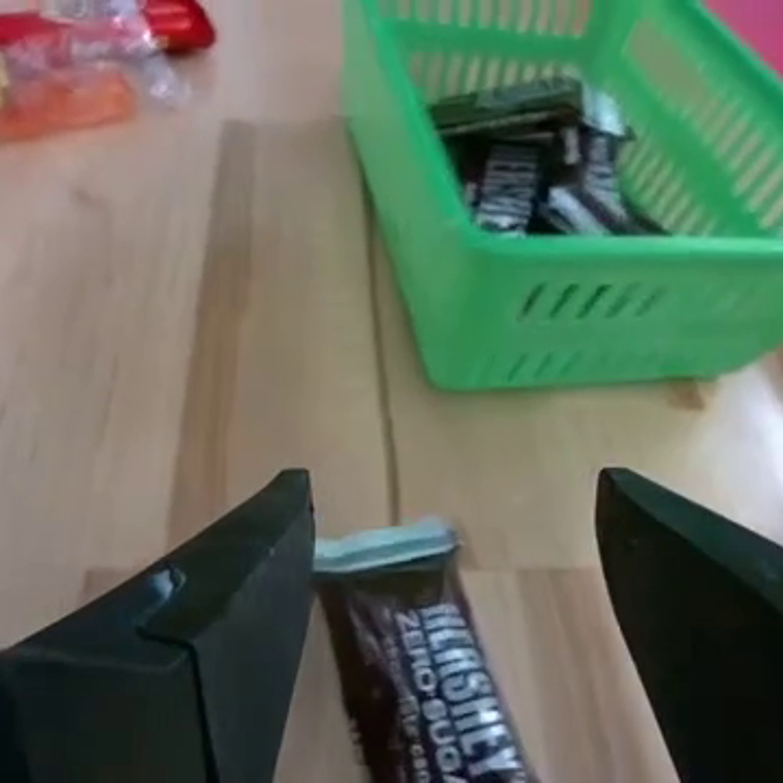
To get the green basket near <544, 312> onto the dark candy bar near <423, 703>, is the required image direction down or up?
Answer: down
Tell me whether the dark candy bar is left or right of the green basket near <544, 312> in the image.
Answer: left
